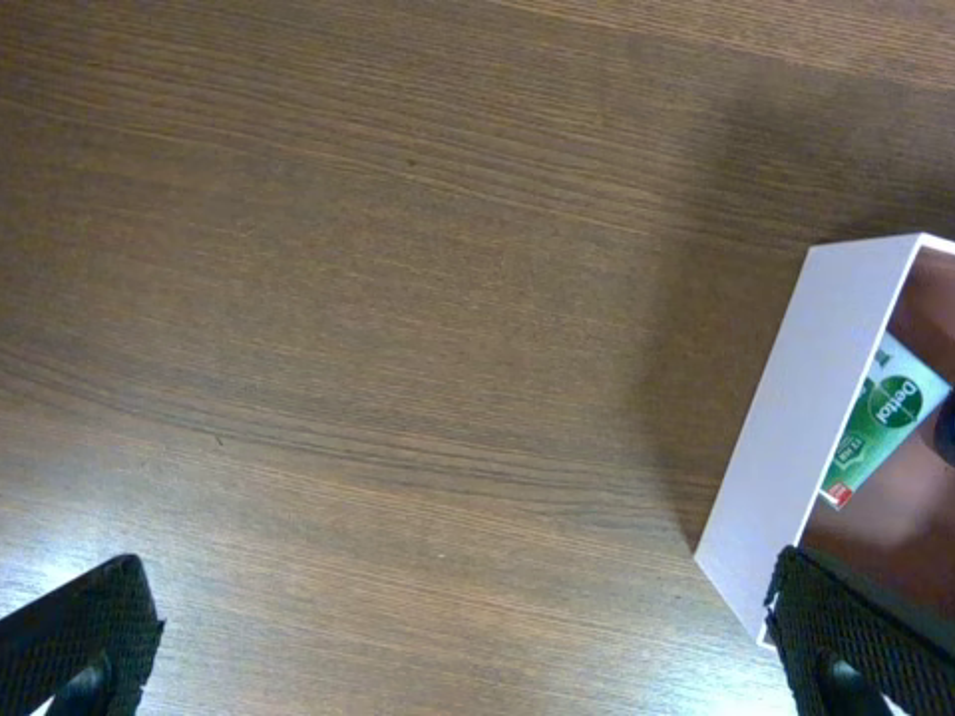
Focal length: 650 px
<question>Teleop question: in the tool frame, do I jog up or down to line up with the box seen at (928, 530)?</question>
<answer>Move the gripper down.</answer>
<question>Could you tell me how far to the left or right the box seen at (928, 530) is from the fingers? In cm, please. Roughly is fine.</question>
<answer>26 cm to the right, approximately.</answer>
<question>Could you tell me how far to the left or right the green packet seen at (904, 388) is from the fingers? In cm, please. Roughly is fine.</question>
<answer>22 cm to the right, approximately.</answer>
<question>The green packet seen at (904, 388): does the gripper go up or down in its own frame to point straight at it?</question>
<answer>You'd move down.</answer>
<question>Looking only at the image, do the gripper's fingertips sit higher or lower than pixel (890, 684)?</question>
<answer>The gripper's fingertips are higher in the image.</answer>
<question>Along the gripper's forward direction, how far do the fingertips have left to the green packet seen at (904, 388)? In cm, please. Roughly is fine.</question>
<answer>22 cm ahead.</answer>
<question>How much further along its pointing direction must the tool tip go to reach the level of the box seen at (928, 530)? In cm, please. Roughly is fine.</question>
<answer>The box seen at (928, 530) is 22 cm ahead.</answer>
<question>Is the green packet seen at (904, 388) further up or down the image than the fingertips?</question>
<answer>The green packet seen at (904, 388) is further up in the image.</answer>
